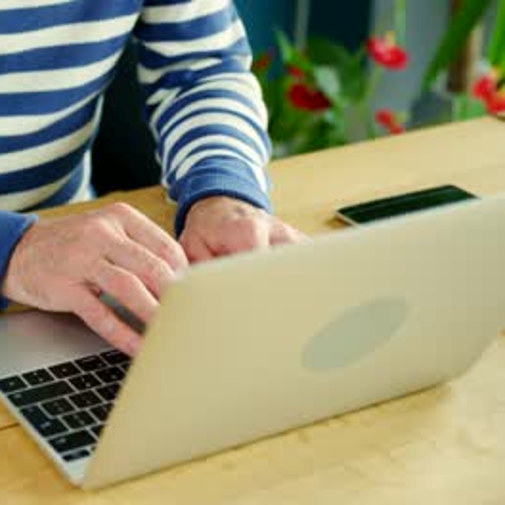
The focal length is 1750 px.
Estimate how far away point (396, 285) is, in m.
1.261
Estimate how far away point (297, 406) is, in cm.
135.5
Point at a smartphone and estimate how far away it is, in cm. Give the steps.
Position in the image: (402, 203)
Edge pixels: (337, 217), (475, 196)
Apparent size = √((475 − 337)² + (217 − 196)²) = 140 px
Physical size ≈ 13.9 cm
Distance from the camera = focal length × physical size ÷ apparent size = 1750 × 13.9 ÷ 140 = 173.8 cm
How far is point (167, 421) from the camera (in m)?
1.271
